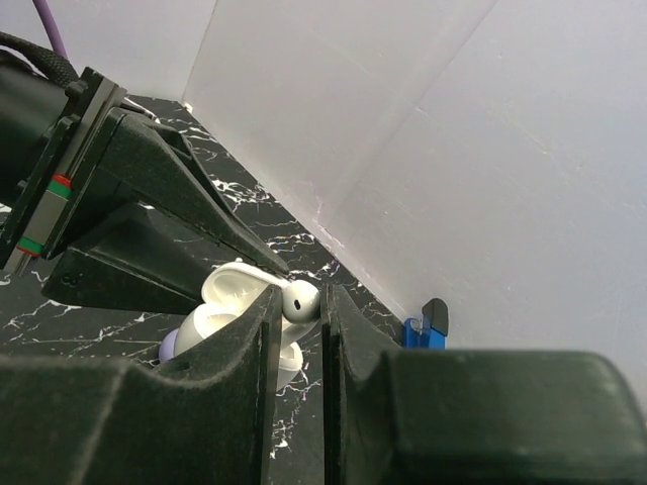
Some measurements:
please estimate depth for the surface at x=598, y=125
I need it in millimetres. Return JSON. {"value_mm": 436}
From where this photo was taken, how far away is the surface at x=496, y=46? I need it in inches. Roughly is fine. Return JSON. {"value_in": 19}
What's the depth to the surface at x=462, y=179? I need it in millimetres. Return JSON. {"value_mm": 524}
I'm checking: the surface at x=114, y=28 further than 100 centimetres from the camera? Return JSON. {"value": false}
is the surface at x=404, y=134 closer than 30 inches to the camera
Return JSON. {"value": true}
